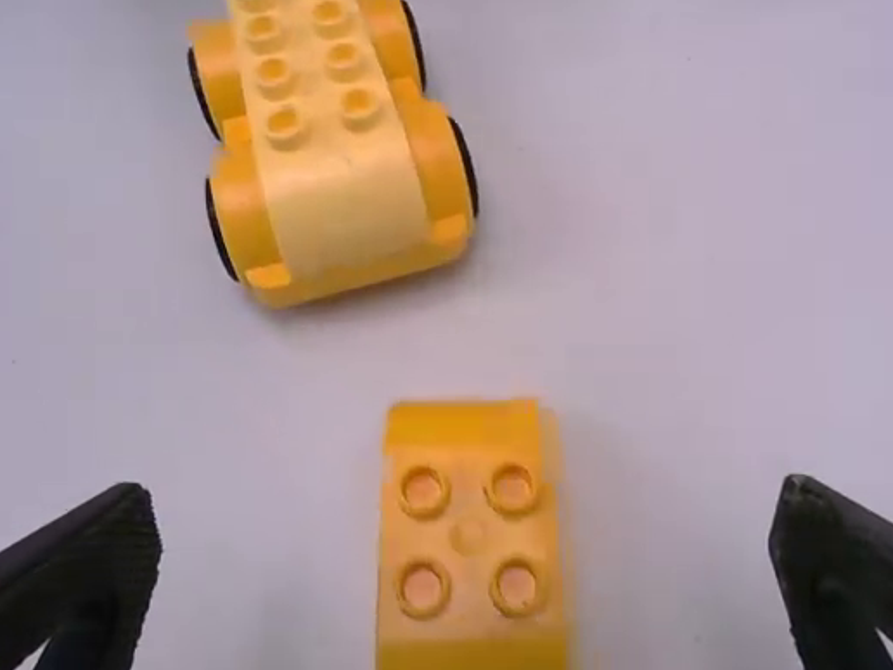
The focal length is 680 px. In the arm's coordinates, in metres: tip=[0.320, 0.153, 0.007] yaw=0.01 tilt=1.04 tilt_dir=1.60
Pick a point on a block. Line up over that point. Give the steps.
Block: at (471, 541)
Going straight down, the gripper lands at: (466, 551)
Offset right in the image ~ 0.001 m
Offset up in the image ~ 0.002 m
Image right, in the arm's axes = (cos(yaw), sin(yaw)) = (cos(0.01), sin(0.01)) = (1.000, 0.010)
Image up, in the arm's axes = (-sin(yaw), cos(yaw)) = (-0.010, 1.000)
Move = offset right * image right + offset up * image up = 0.001 * (1.000, 0.010) + 0.002 * (-0.010, 1.000) = (0.001, 0.002) m
Goal = tip + move = (0.320, 0.153) + (0.001, 0.002) = (0.321, 0.155) m
Distance to move = sqrt(0.001**2 + 0.002**2) = 0.002 m
Already lined up (within 0.02 m)? 0.002 < 0.02, so yes
